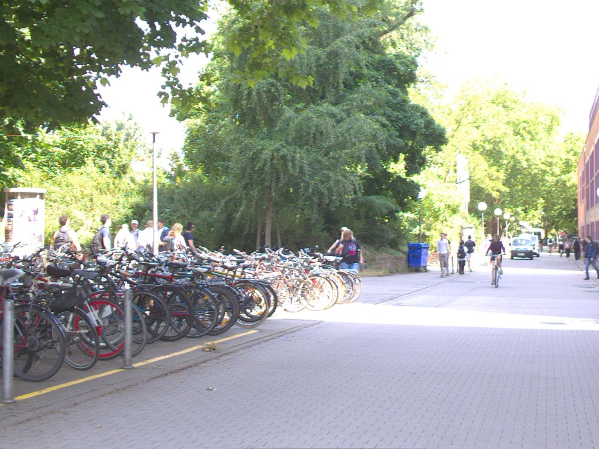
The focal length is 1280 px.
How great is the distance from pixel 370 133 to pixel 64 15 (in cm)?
3511

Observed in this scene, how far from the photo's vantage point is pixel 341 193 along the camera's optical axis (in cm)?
4576

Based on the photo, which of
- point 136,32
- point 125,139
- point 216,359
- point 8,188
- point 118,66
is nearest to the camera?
point 136,32

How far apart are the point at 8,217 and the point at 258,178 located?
27.3 ft

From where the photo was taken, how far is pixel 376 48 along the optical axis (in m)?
53.3

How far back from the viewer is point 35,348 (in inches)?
460

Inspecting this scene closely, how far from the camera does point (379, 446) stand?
29.4 feet

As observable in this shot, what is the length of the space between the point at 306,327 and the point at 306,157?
22.0 meters

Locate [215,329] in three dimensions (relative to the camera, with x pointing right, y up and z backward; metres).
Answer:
(-1.10, -1.37, -16.86)

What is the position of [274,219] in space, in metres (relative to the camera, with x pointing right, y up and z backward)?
(-0.93, 0.18, -47.34)

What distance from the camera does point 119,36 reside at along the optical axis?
10.9 metres

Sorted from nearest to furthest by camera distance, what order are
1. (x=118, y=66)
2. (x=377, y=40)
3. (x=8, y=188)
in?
(x=118, y=66)
(x=8, y=188)
(x=377, y=40)

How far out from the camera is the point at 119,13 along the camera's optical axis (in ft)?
36.0

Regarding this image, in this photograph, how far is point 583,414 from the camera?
10.7m

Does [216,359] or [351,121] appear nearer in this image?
[216,359]

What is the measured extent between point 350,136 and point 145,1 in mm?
33931

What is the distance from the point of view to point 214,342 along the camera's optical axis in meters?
16.7

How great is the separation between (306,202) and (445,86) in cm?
3620

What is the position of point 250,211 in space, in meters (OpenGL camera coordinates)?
(-1.69, 0.44, -44.08)

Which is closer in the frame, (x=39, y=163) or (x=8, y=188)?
(x=8, y=188)

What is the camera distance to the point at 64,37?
32.1ft

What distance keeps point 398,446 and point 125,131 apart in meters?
48.4

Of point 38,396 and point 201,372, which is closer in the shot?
point 38,396
